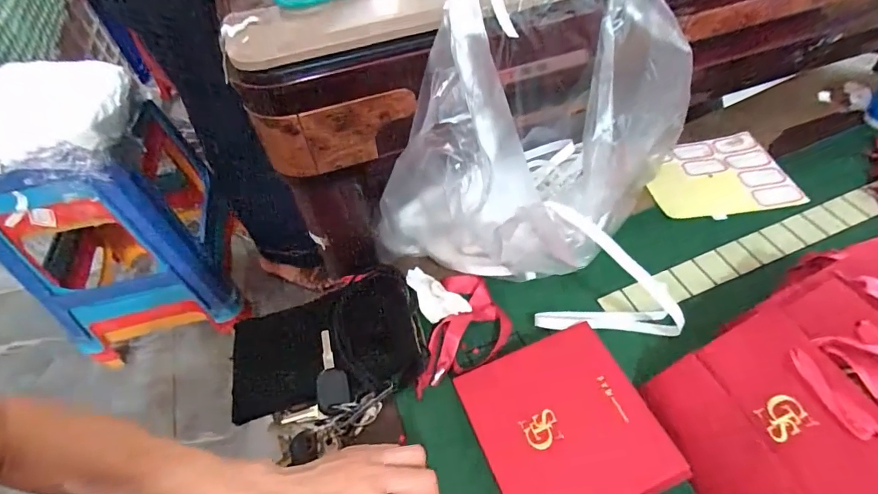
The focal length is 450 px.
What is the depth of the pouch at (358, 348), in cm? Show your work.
Opposite edges: (232, 365), (418, 322)
Physical size ≈ 18.8 cm
Apparent size = √((418 - 232)² + (365 - 322)²) = 191 px
Distance from the camera = focal length · physical size / apparent size = 450 · 18.8 / 191 = 44.3 cm
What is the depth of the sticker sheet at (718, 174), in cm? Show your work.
Opposite edges: (648, 190), (779, 167)
Physical size ≈ 17.0 cm
Apparent size = √((779 - 648)² + (190 - 167)²) = 133 px
Distance from the camera = focal length · physical size / apparent size = 450 · 17.0 / 133 = 57.5 cm
